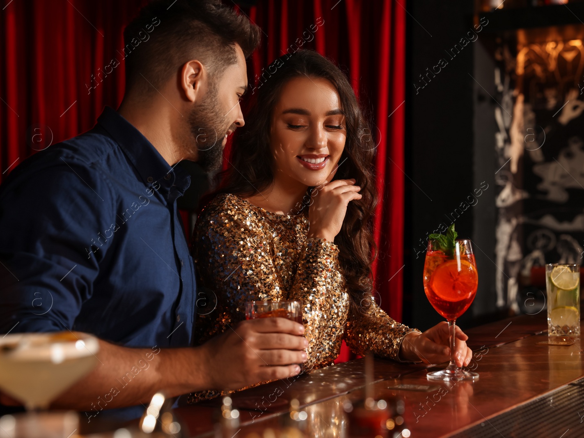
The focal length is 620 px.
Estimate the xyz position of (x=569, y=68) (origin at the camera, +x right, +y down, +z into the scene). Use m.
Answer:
(1.77, -0.96, 3.95)

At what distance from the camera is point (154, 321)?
135 centimetres

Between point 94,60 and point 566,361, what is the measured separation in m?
2.93

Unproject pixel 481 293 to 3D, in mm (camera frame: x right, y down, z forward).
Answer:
(1126, 444, 3679)

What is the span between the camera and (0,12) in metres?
3.08

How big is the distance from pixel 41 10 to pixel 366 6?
5.96ft

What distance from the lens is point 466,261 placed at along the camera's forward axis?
4.33 feet

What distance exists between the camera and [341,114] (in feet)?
6.41

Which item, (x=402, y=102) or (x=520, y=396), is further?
(x=402, y=102)

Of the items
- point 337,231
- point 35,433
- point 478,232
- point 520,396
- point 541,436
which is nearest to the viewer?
point 35,433

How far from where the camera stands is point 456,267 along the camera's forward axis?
1.31 metres

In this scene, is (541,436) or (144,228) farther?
(144,228)

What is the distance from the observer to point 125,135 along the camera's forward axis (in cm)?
146

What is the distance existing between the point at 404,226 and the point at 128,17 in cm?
205

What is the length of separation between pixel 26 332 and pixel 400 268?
112 inches

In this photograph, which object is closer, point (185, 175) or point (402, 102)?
point (185, 175)

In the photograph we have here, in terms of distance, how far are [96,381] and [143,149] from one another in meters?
0.60

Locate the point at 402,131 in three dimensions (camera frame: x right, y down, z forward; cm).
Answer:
(66, -52, 367)

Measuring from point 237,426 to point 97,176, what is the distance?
26.1 inches

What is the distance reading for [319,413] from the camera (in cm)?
97

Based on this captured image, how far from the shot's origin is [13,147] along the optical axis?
3.20 m

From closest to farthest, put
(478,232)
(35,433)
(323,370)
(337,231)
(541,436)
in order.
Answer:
(35,433)
(541,436)
(323,370)
(337,231)
(478,232)

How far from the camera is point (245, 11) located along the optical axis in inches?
153
